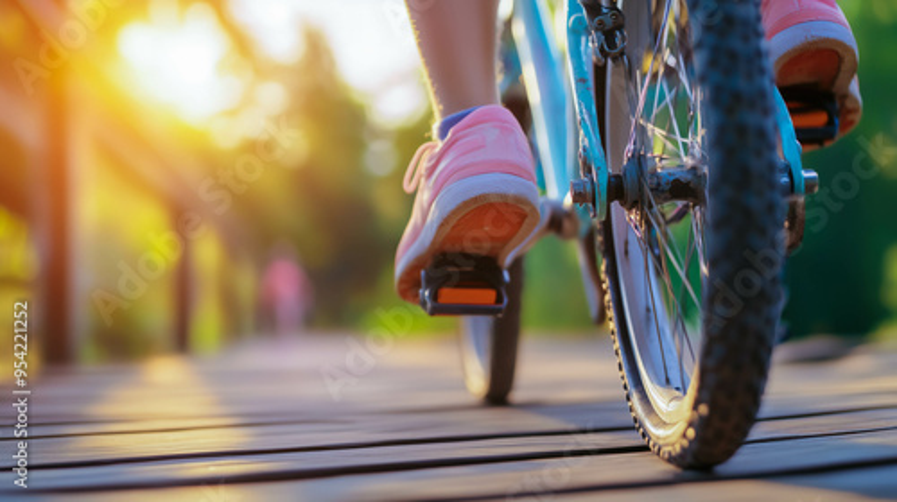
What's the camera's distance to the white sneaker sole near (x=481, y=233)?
0.988 meters
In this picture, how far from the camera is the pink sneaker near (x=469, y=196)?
0.930 meters
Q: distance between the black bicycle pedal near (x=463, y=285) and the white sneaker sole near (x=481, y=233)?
0.051 meters
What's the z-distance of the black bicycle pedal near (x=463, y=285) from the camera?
1.008 meters
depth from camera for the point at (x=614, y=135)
0.995 meters
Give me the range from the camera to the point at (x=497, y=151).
0.954 meters
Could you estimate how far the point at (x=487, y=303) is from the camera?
1.020 meters
